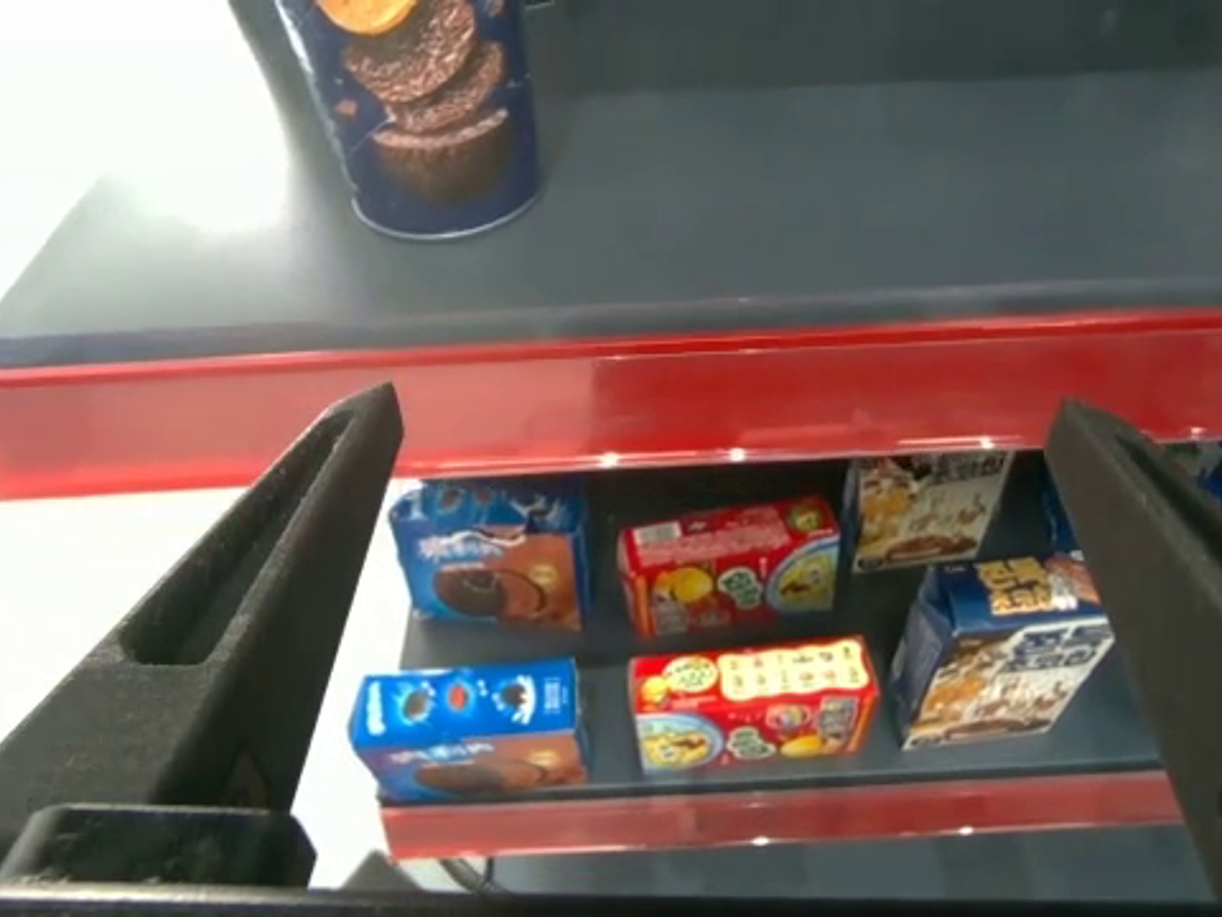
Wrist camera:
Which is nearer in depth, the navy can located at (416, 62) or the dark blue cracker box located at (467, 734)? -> the navy can
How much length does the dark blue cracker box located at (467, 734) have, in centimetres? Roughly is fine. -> 13 cm
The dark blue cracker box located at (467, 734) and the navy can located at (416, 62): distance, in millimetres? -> 367 mm
